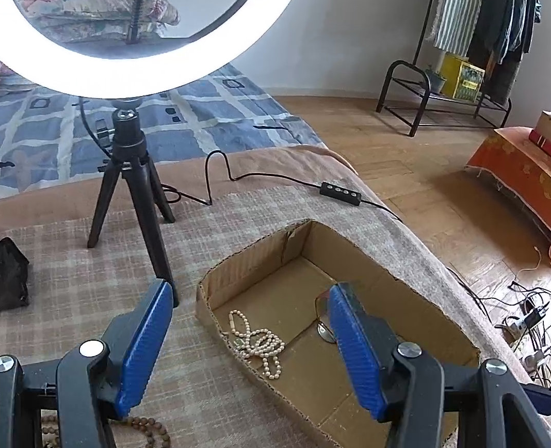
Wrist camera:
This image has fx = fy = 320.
From this vantage point, how far off is the spot at (445, 176)?

1.40 m

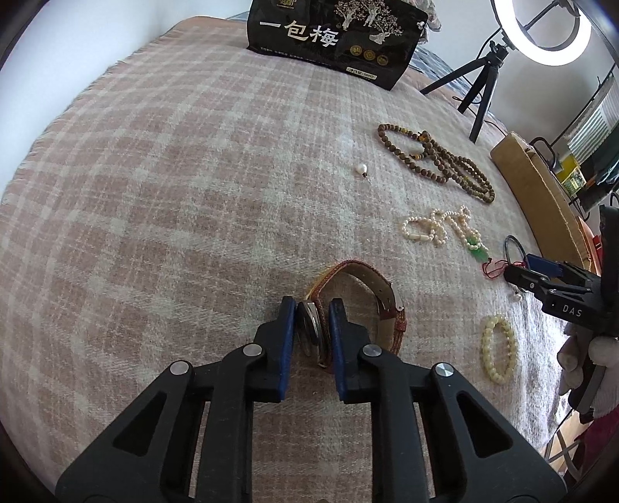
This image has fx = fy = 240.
From this vantage point, how far off is the spot at (201, 241)?

0.12 m

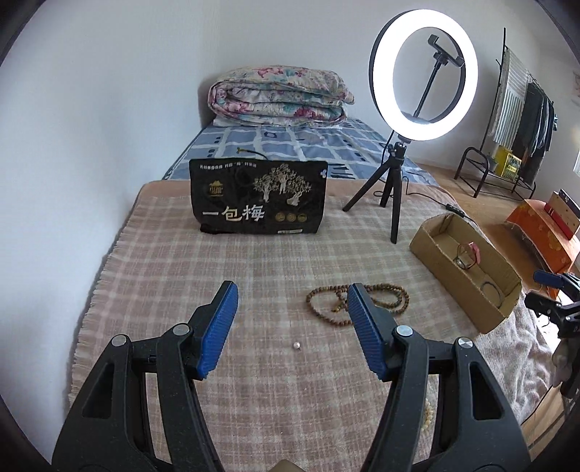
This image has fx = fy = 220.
From this vantage point, how far off is the spot at (433, 88)?

1.32 m

